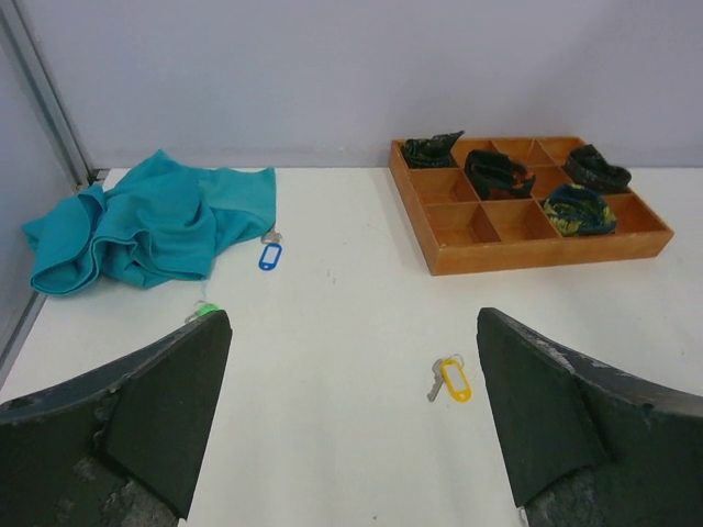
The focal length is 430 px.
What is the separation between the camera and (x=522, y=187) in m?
0.592

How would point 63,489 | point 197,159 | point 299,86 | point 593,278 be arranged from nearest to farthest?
point 63,489, point 593,278, point 299,86, point 197,159

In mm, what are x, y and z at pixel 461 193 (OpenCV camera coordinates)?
(154, -103, 639)

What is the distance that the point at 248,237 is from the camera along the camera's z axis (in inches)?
22.55

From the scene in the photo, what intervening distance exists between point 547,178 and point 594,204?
0.104 m

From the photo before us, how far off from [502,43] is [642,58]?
238 millimetres

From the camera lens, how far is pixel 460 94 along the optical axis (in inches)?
26.43

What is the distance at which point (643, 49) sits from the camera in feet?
2.148

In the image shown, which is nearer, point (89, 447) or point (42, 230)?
point (89, 447)

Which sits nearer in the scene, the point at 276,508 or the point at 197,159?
the point at 276,508

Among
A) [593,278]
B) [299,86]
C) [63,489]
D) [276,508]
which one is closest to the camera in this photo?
[63,489]

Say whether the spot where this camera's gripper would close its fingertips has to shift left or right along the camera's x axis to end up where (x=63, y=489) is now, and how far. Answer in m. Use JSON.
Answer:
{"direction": "left", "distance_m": 0.043}

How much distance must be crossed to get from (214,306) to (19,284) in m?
0.254

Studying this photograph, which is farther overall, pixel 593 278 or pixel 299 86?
pixel 299 86

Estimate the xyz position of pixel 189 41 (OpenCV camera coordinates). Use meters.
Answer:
(-0.226, -0.297, 0.568)

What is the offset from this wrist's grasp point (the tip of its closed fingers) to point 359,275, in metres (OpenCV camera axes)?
(0.004, -0.004, 0.396)

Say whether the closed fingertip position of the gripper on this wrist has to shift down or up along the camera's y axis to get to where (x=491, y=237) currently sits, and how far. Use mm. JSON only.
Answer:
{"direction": "up", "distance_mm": 52}

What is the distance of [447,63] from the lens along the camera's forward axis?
63.3cm

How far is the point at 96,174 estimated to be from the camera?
0.681 m

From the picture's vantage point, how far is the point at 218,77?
0.606 meters

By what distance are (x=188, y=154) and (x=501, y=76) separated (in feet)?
1.666

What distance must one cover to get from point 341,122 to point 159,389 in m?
0.636

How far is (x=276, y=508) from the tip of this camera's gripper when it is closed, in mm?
283

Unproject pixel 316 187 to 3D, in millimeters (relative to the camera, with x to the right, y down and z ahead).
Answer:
(-64, -118, 668)

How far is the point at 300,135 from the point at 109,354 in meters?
0.422

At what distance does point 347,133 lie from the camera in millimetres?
694

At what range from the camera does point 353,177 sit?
69.3 cm
